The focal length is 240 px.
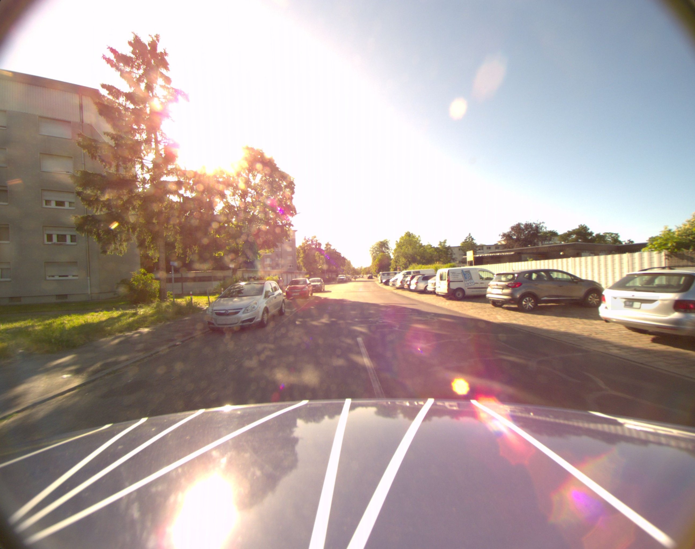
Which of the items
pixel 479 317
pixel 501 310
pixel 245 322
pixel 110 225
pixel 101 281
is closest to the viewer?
pixel 245 322

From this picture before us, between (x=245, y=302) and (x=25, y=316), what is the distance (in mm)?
14169

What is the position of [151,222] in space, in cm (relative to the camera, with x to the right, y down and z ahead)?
(-1056, -295, 1304)

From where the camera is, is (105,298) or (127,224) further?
(105,298)

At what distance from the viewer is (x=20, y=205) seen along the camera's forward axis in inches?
681

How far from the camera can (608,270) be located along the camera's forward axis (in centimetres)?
1123

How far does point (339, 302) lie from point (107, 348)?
10.2 meters

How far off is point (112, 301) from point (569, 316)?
27068 mm

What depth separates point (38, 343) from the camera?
547 centimetres

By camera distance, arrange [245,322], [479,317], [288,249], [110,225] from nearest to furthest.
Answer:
[245,322], [479,317], [110,225], [288,249]

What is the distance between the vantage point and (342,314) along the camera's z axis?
10.4 meters

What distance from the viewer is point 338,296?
18.7 meters

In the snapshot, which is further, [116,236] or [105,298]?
[105,298]

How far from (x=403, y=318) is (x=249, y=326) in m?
5.36

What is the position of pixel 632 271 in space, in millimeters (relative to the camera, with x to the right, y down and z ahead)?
(12015, -232, 10335)

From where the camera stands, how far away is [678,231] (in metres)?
9.63

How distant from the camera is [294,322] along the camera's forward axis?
29.9 feet

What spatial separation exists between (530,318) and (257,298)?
30.1ft

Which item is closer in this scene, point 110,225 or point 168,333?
point 168,333

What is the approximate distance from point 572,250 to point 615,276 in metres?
13.0

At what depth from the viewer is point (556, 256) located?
22389 millimetres

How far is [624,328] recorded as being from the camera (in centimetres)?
502

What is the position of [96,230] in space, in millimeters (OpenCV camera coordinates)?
(-14130, -2636, 13653)
